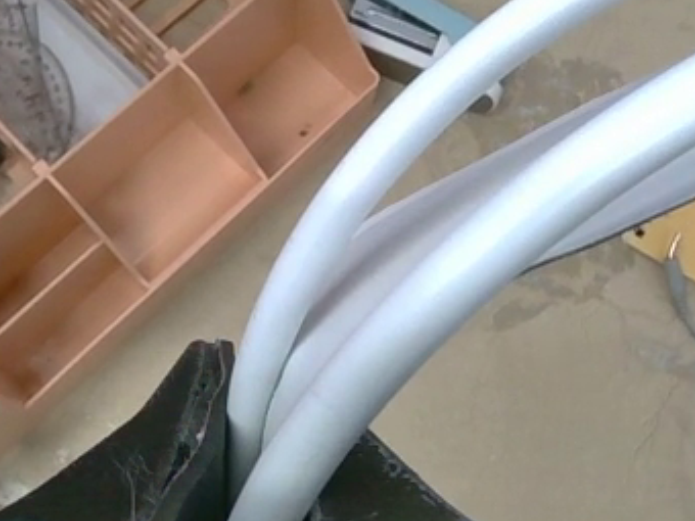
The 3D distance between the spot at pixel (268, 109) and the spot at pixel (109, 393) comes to 18 centimetres.
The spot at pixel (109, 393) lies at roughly 45 centimetres from the camera.
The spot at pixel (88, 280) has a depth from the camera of 43 centimetres.
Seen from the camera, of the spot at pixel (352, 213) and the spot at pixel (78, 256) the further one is the spot at pixel (78, 256).
